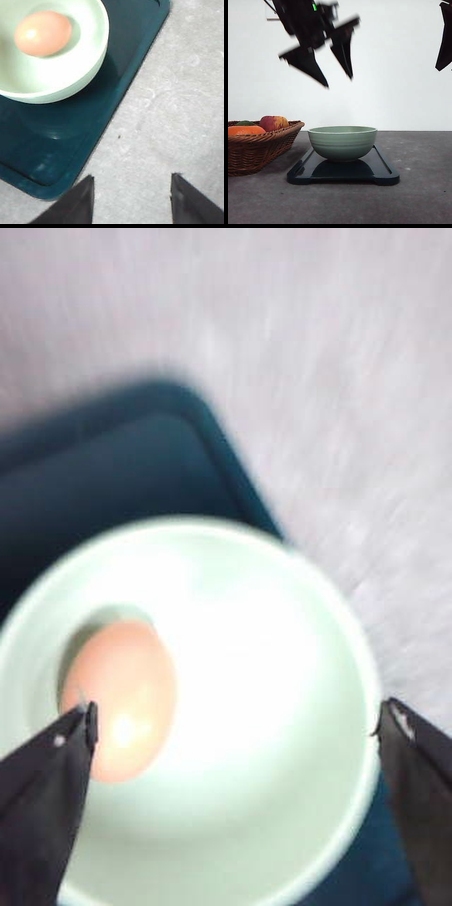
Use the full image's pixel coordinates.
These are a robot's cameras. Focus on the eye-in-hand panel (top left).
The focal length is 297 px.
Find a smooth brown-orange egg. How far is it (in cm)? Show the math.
Location: (43, 33)
Edge pixels: (14, 33), (71, 33)
Size in the image = 71 - 14 = 57 px
Actual size ≈ 5.8 cm
Depth = focal length · actual size / size in the image = 297 · 5.8 / 57 = 30.2 cm
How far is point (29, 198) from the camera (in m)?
0.280
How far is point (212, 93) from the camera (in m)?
0.310
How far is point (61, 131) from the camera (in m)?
0.299
